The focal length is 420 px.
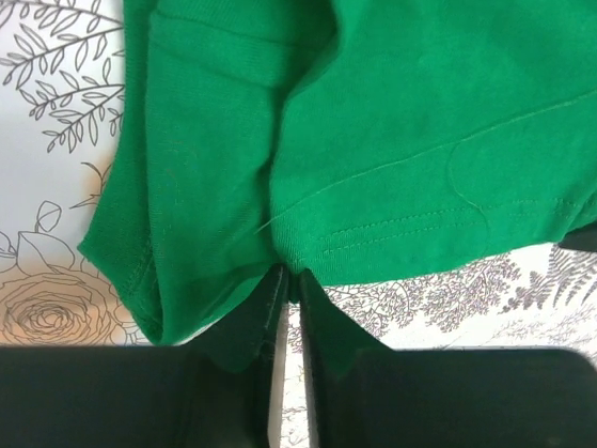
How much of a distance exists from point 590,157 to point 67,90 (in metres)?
0.191

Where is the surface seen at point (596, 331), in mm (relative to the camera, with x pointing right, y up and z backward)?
(230, -83, -321)

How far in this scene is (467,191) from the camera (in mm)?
159

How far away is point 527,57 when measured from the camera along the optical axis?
132mm

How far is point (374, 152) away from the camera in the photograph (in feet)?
0.444

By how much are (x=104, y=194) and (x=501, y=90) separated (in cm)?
12.8

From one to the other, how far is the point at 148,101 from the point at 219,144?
2.2 centimetres

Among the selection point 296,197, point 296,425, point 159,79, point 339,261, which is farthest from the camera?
point 296,425

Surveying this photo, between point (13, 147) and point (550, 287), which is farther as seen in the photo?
point (550, 287)

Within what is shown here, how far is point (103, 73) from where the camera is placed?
102 mm

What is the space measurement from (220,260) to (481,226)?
0.107 metres

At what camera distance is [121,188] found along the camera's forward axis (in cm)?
11.8

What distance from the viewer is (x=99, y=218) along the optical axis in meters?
0.121

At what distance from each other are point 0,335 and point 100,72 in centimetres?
9.3

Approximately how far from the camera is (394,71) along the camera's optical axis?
0.119m

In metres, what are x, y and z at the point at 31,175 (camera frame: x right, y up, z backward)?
(-0.071, 0.013, -0.109)

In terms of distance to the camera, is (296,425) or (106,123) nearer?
(106,123)

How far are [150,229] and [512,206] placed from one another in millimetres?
143

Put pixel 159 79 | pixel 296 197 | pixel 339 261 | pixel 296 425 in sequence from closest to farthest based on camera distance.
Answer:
pixel 159 79 < pixel 296 197 < pixel 339 261 < pixel 296 425

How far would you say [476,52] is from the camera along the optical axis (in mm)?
125

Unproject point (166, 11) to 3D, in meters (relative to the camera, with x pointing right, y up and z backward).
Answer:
(-0.030, 0.048, -0.094)

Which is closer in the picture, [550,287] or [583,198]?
[583,198]

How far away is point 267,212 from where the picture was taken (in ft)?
0.447
